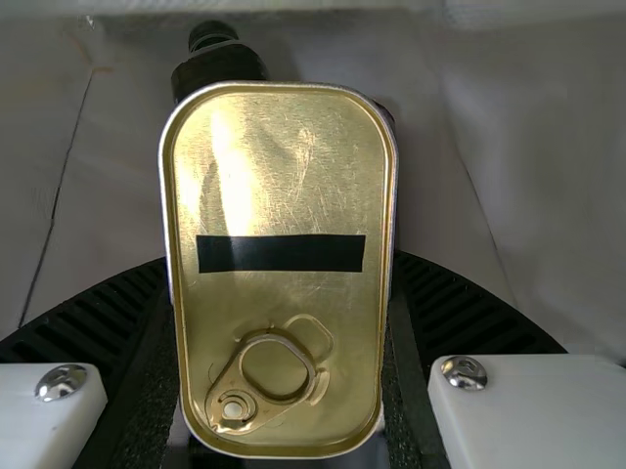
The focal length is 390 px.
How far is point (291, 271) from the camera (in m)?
0.09
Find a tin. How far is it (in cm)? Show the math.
Position in the image: (285, 195)
Edges: (168, 270), (389, 270)
Apparent span = 389 - 168 = 221 px
Physical span ≈ 5.3 cm
Distance from the camera = focal length × physical span / apparent span = 390 × 5.3 / 221 = 9.4 cm
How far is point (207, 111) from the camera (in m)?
0.09
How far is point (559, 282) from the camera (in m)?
0.22
